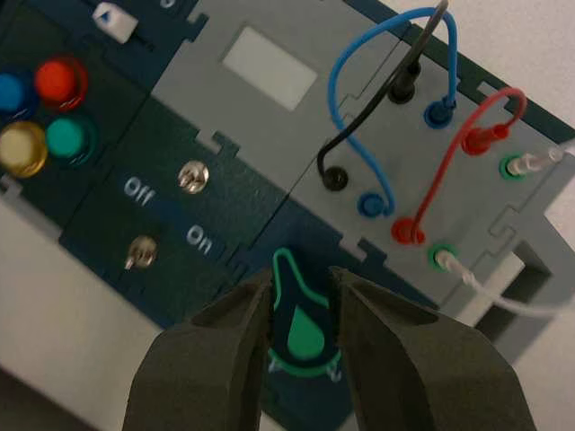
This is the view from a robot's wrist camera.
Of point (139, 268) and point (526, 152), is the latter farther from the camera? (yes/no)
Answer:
No.
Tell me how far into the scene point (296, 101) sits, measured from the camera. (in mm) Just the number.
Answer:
206
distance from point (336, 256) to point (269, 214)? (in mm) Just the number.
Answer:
43
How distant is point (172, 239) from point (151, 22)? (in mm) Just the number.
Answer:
124
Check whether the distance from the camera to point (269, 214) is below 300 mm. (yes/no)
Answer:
Yes.
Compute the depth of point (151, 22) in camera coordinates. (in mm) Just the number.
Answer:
214
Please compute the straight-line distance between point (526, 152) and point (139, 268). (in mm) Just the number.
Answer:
218
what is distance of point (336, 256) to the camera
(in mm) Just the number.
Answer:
207
